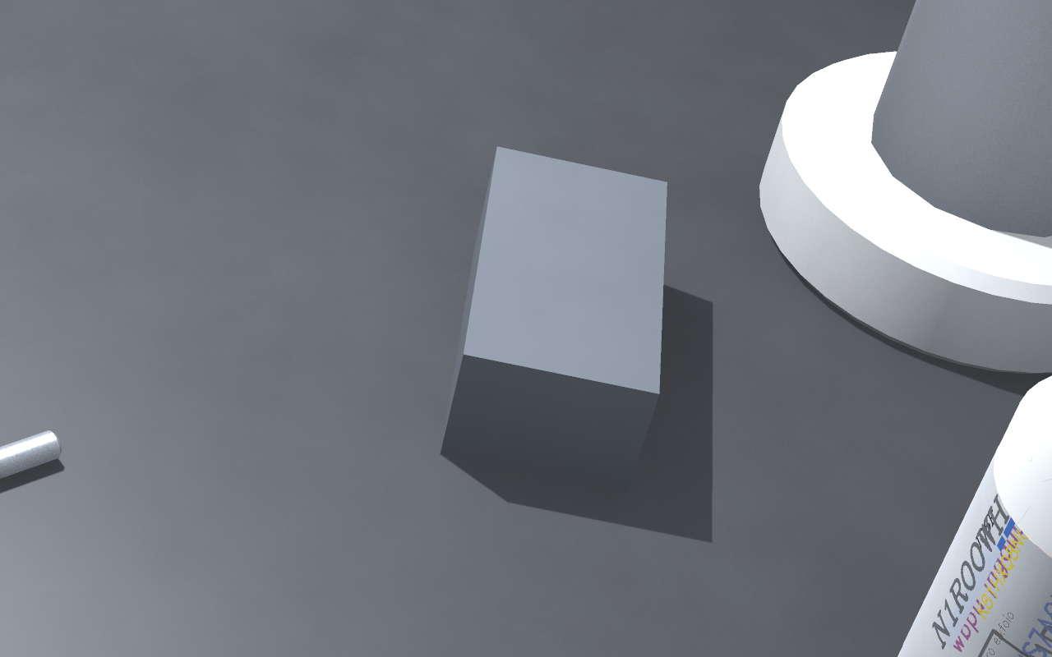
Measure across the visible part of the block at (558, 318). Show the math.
Physical size: about 5.3 cm
Opposite edges: (466, 300), (661, 338)
Apparent size = sqrt((661 - 466)^2 + (338 - 300)^2) = 199 px
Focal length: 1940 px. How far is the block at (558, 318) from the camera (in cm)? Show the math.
Depth = focal length * physical size / apparent size = 1940 * 5.3 / 199 = 51.7 cm
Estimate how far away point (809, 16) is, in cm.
75.2
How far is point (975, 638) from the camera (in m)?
0.44
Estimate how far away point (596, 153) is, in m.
0.65
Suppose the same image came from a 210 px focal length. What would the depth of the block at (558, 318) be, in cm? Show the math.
Depth = focal length * physical size / apparent size = 210 * 5.3 / 199 = 5.6 cm
